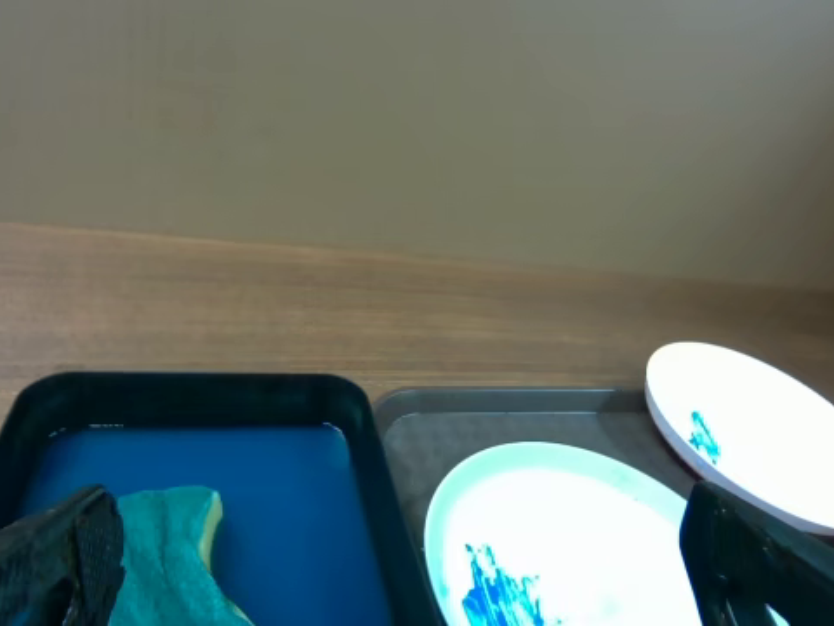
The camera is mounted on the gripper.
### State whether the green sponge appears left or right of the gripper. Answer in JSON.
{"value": "left"}

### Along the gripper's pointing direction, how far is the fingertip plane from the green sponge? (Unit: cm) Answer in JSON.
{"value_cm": 8.3}

